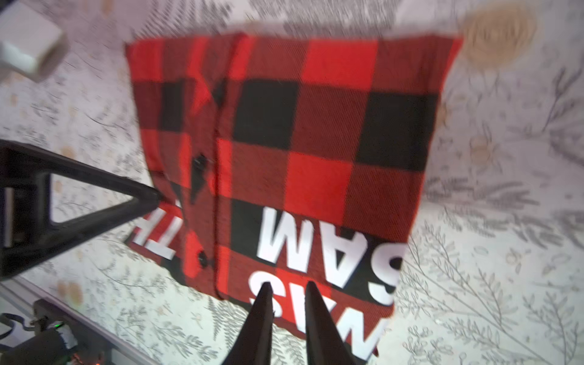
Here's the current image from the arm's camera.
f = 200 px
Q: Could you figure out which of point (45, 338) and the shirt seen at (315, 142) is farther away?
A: point (45, 338)
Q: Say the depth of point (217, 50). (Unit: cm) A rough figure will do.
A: 15 centimetres
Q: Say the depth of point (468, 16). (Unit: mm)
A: 134 millimetres
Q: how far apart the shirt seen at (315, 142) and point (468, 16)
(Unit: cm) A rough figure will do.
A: 13 centimetres
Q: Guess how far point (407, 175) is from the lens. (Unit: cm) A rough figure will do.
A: 12 centimetres
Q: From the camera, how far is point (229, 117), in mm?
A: 145 millimetres
